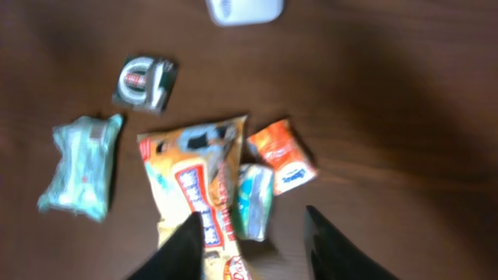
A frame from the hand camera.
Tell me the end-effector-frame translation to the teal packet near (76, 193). 19.3cm left, then 10.2cm down, then 15.9cm forward
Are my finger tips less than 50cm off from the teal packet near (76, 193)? Yes
